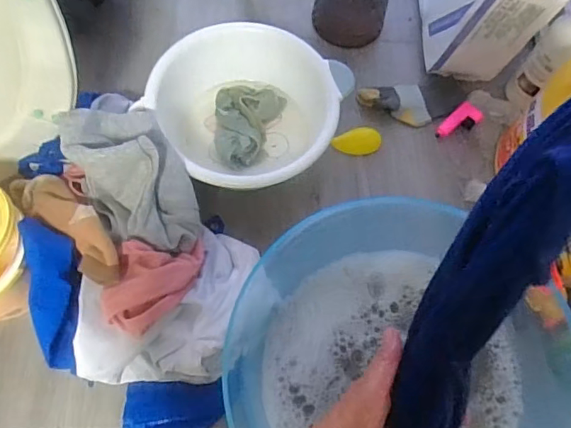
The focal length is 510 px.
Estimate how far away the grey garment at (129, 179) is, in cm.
59.9
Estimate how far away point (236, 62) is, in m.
0.659
